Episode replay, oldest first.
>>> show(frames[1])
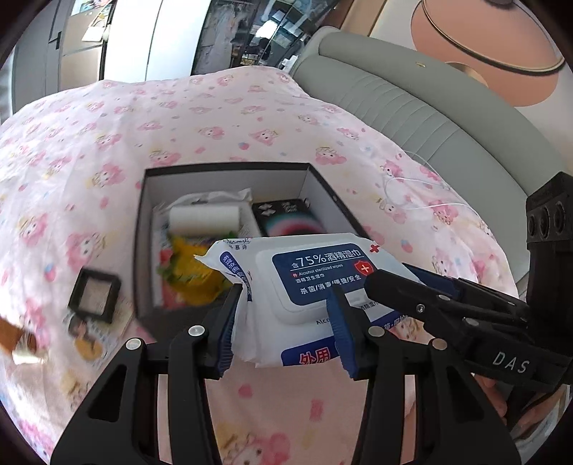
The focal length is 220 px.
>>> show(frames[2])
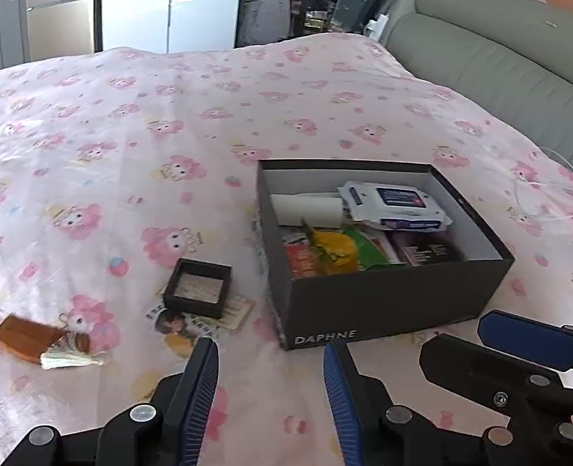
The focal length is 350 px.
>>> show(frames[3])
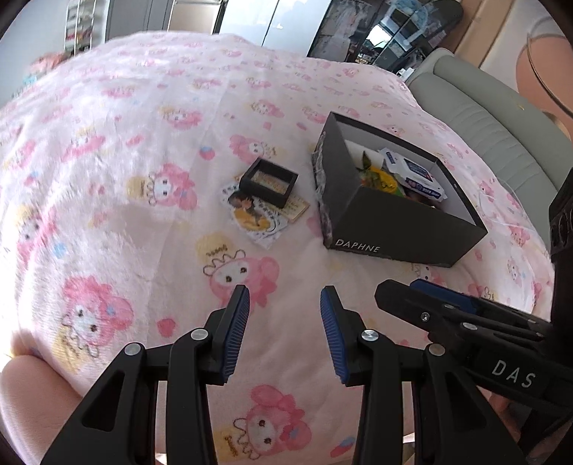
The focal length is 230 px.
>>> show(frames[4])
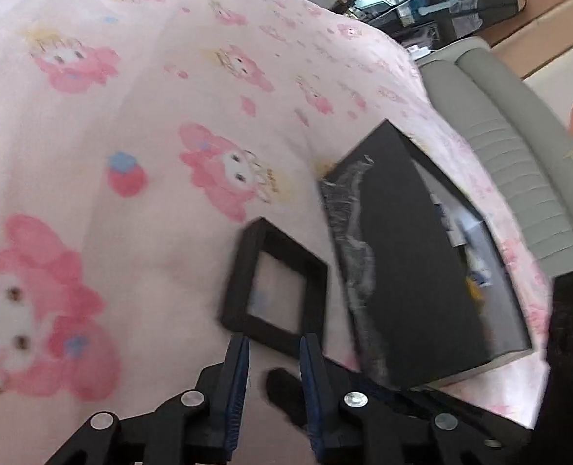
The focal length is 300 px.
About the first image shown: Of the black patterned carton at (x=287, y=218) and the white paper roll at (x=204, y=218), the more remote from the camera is the black patterned carton.
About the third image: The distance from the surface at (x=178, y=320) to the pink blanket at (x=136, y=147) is 27.2 cm.
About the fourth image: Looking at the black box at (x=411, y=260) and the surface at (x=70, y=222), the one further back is the black box at (x=411, y=260).
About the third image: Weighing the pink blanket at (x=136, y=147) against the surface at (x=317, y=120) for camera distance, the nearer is the pink blanket at (x=136, y=147).
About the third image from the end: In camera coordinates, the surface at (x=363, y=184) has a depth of 52.2 cm.
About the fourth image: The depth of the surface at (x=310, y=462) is 13.3 cm.
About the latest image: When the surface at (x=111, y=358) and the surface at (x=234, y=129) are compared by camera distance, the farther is the surface at (x=234, y=129).
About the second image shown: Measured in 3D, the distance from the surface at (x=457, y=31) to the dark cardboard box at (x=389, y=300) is 115.1 cm.
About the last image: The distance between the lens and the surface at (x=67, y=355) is 8.9 cm.
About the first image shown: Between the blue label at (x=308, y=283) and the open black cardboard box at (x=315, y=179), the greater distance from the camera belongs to the open black cardboard box.
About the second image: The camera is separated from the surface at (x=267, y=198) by 41.6 cm.
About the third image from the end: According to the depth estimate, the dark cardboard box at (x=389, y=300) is 35.9 cm from the camera.
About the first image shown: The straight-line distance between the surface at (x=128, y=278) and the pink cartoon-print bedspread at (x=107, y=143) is 41.4 cm.
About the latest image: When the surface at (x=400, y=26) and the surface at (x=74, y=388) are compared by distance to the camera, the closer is the surface at (x=74, y=388).
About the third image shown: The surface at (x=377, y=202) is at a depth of 25.5 cm.
